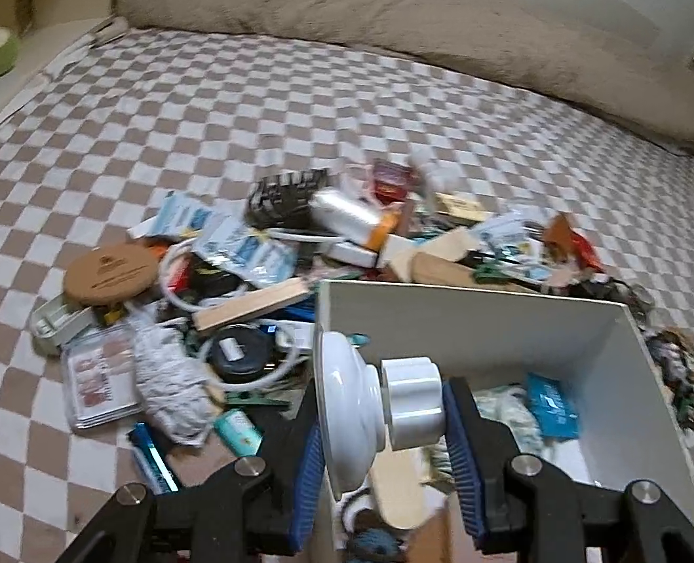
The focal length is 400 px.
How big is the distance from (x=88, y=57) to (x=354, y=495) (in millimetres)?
833

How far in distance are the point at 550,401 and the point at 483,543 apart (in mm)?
299

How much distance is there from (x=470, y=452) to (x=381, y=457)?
7.97 inches

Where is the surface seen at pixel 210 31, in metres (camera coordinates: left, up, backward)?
(0.315, 0.550, -0.727)

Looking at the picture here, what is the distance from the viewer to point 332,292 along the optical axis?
0.24 m

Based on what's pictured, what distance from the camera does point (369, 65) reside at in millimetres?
760

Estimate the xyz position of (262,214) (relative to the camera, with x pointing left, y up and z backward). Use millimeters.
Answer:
(89, 69, -408)

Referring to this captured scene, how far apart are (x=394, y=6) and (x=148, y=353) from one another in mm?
914

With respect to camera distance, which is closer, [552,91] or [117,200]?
[117,200]

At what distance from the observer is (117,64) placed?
570mm

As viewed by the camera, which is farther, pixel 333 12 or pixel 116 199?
pixel 333 12

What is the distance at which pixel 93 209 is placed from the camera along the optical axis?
0.37m

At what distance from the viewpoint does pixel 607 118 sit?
2.948 feet

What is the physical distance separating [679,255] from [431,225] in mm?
550

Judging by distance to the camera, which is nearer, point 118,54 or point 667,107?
point 118,54

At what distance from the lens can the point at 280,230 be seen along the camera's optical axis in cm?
38.9

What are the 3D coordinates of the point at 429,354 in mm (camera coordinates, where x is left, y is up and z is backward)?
(-64, -57, -304)

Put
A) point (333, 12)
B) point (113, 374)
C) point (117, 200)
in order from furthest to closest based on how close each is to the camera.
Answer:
point (333, 12) > point (117, 200) > point (113, 374)

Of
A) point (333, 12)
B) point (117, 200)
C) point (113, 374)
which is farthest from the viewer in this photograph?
point (333, 12)

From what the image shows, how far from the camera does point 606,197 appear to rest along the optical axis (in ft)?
2.06

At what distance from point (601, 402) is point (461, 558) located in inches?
7.23

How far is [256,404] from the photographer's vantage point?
284 mm

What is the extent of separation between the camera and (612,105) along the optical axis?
33.72 inches
